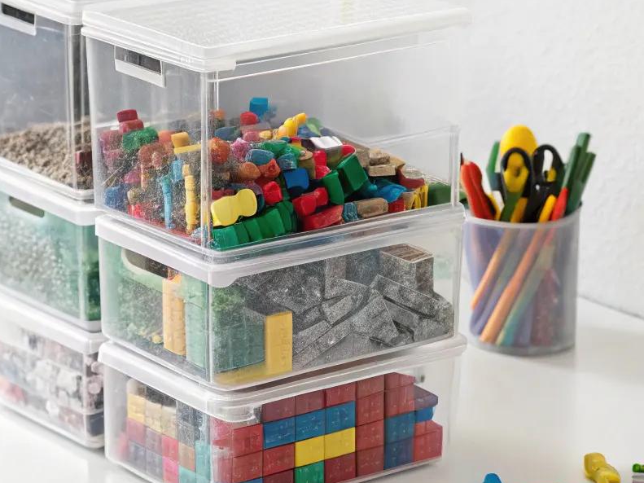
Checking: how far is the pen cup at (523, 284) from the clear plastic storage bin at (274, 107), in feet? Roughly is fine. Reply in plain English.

In the real scene, the pen cup at (523, 284) and the clear plastic storage bin at (274, 107) are separated by 1 foot, point to point.

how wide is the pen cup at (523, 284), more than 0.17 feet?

yep

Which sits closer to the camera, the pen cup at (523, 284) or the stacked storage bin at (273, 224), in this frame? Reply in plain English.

In the comparison between the pen cup at (523, 284) and the stacked storage bin at (273, 224), the closer to the camera is the stacked storage bin.

